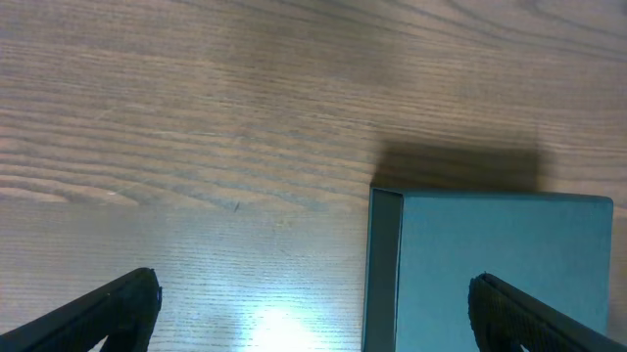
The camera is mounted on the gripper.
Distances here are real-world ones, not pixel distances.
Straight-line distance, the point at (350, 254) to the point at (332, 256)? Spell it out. Two centimetres.
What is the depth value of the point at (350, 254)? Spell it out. Thirty-three centimetres.
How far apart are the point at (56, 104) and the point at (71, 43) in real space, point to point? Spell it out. Six centimetres.
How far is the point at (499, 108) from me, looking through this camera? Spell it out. Thirty-six centimetres.
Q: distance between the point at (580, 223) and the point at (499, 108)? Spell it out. Fifteen centimetres.
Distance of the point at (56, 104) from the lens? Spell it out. Twenty-nine centimetres.
